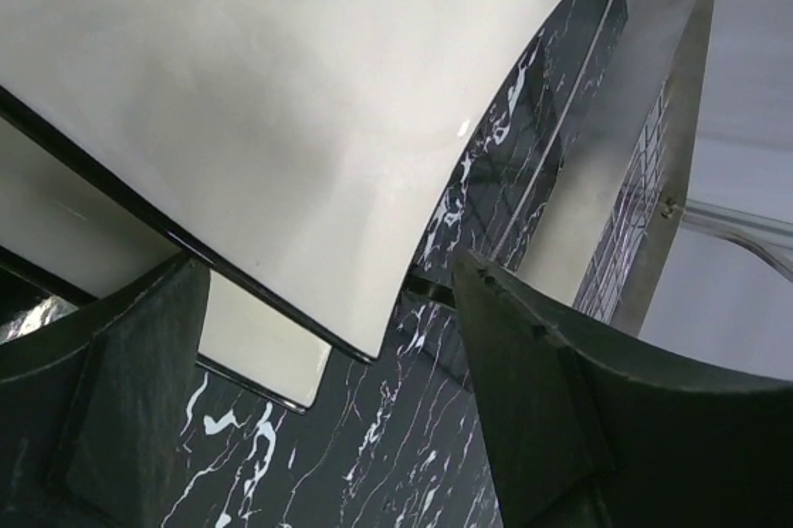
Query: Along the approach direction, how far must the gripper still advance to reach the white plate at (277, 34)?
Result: 4.5 cm
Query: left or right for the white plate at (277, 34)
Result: left
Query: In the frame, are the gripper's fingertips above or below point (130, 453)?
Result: above
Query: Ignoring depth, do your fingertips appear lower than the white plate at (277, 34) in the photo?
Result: yes
